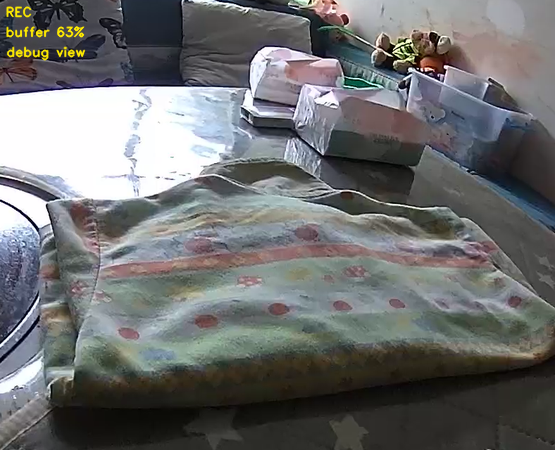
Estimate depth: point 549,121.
170 centimeters
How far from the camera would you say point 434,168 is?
60 centimeters
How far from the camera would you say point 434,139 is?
181 centimeters
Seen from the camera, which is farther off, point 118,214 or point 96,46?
point 96,46
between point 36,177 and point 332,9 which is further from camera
point 332,9
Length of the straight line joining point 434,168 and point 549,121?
140 centimeters
